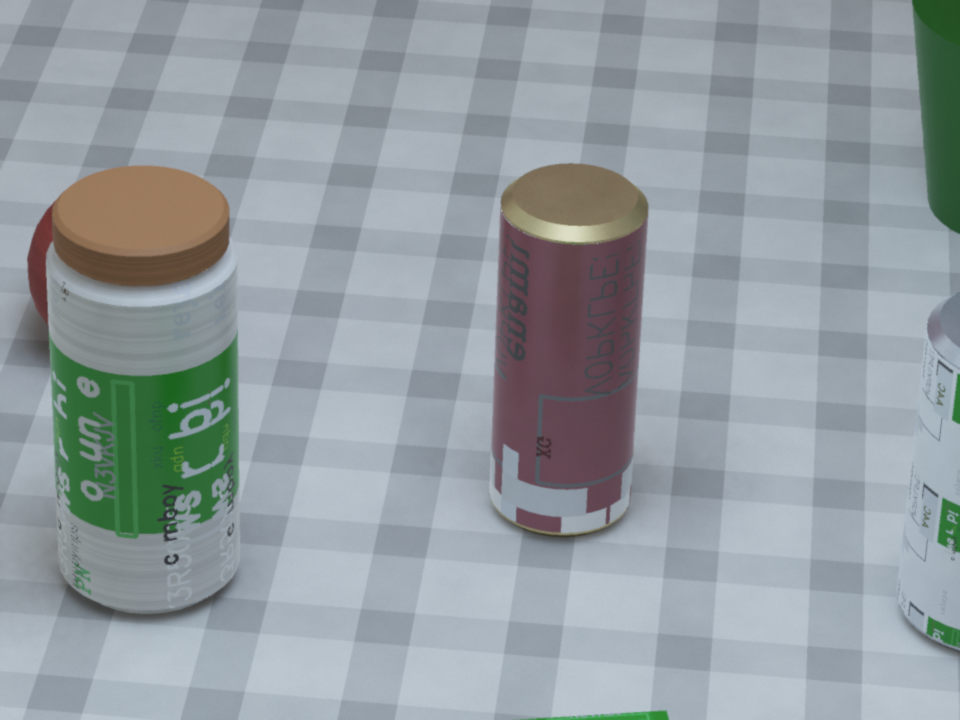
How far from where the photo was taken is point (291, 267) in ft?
4.886

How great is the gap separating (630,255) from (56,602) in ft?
0.790

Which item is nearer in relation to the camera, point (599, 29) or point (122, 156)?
point (122, 156)

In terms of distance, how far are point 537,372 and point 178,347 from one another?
14.2 centimetres

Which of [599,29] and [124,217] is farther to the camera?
[599,29]

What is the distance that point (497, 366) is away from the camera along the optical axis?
1310mm

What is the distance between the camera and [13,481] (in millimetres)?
1352

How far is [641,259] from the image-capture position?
128.1 centimetres

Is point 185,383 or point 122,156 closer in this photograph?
point 185,383

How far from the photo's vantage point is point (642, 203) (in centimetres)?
127.8

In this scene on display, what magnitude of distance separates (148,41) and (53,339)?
0.439m

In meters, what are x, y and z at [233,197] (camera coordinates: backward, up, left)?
(-1.537, 0.070, 0.106)

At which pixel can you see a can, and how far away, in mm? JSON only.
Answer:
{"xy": [567, 348], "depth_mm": 1283}

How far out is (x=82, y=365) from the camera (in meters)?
1.228

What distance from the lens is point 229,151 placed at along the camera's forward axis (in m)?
1.570

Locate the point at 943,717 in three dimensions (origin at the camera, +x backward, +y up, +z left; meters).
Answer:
(-1.248, -0.124, -0.161)

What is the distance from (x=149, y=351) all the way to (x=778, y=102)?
488 millimetres

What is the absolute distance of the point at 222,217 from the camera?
1221mm
